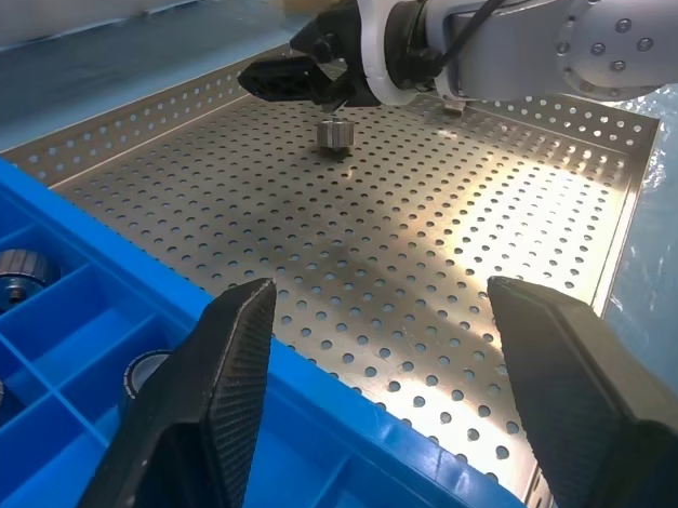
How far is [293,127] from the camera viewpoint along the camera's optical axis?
432 millimetres

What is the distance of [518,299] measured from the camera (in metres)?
0.091

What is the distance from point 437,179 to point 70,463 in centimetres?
32.0

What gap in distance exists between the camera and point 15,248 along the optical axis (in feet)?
0.796

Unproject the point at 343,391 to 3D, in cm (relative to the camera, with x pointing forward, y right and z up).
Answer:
(15.7, 0.2, -5.1)

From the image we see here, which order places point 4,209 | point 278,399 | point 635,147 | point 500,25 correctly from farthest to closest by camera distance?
point 635,147
point 4,209
point 500,25
point 278,399

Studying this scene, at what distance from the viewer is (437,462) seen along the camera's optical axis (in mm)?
140

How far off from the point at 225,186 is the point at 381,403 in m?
0.222

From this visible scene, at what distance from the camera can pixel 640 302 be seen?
0.276 metres

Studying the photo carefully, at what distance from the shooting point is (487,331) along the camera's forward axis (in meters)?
0.254

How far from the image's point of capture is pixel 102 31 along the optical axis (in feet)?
2.016

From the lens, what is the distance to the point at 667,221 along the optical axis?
1.123 feet

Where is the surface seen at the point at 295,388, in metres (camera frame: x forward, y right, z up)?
(0.158, -0.016, -0.050)

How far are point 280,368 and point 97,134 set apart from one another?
309 millimetres

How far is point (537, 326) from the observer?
82 mm

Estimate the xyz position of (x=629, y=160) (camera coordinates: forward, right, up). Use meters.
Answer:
(0.403, 0.280, 0.090)

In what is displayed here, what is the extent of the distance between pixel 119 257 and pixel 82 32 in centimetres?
57.6

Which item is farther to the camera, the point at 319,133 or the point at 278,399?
the point at 319,133

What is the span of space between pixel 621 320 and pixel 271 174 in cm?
28.0

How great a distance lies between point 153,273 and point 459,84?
0.195m

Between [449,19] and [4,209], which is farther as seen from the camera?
[4,209]

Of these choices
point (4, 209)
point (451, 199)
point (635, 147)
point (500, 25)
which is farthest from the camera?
point (635, 147)

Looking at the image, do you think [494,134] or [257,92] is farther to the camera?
[494,134]
